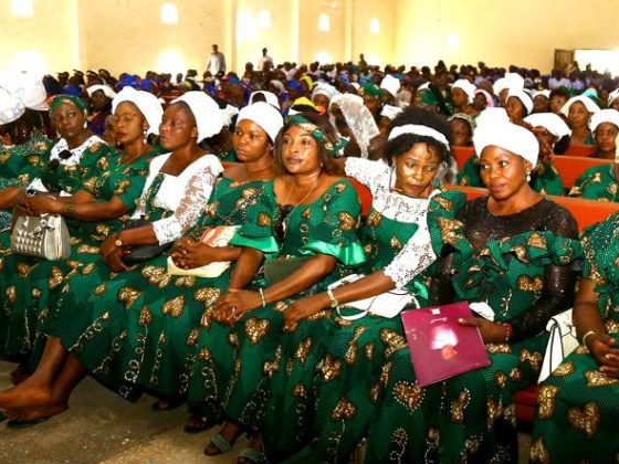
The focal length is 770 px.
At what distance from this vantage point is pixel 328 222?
10.1ft

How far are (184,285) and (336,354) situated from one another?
91 centimetres

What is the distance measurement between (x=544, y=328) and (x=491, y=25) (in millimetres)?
23195

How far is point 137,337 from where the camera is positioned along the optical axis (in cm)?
338

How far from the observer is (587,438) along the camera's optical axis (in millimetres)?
2165

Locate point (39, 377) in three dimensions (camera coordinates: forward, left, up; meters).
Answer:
(3.55, 1.15, -0.62)

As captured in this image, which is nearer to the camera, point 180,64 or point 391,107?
point 391,107

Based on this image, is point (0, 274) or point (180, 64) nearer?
point (0, 274)

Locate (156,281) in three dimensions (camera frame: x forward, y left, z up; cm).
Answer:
(347, 65, -21)

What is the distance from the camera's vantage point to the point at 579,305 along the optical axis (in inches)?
98.9

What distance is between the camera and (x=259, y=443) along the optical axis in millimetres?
3073

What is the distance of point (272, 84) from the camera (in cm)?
1238

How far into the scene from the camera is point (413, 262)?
2.91 m

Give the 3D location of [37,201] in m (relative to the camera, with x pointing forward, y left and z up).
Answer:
(4.00, 1.33, 0.16)

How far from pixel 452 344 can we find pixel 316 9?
23.3m

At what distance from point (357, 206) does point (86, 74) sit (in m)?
11.9

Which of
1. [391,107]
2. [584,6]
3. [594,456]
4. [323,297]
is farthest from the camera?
[584,6]

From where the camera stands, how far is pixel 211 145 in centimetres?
565

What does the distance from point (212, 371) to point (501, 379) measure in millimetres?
1243

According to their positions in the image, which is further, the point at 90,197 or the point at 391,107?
the point at 391,107

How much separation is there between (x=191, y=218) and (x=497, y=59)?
22343 mm

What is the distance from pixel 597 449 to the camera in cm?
215

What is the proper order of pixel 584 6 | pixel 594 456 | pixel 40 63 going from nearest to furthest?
pixel 594 456 → pixel 40 63 → pixel 584 6
